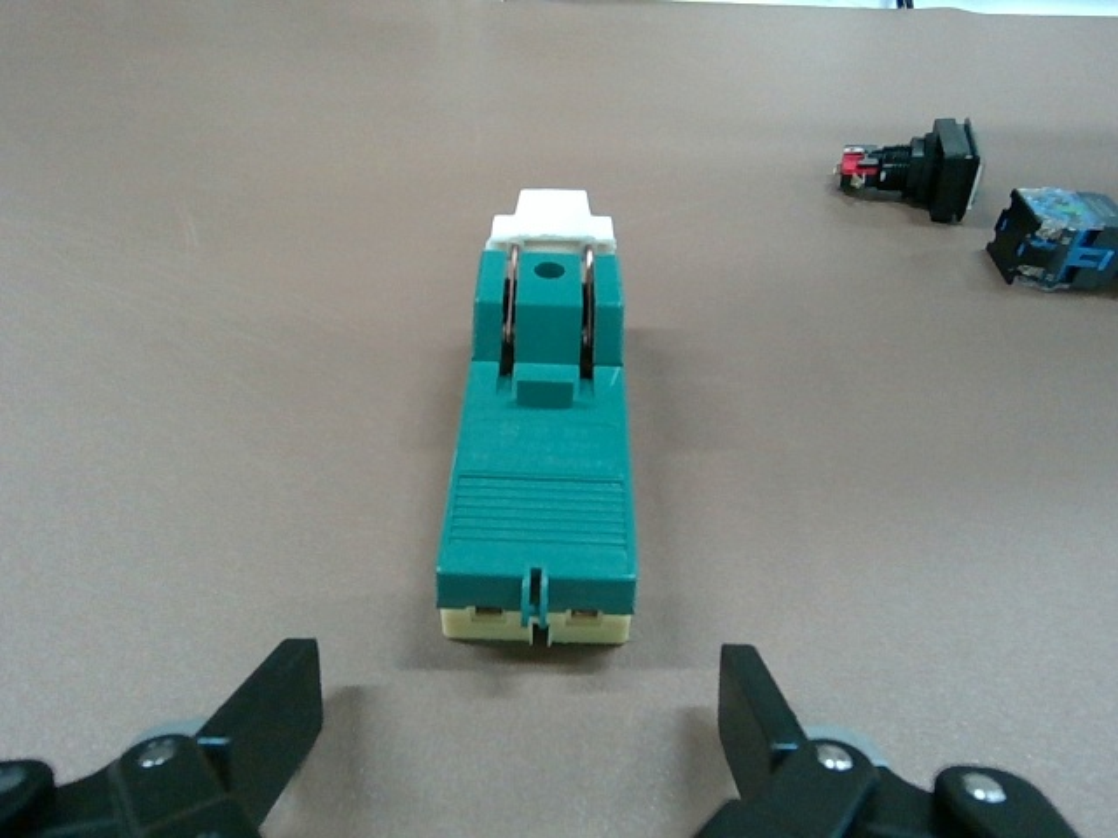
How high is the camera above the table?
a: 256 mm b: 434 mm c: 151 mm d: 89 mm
c
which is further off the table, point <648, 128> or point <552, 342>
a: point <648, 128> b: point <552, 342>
b
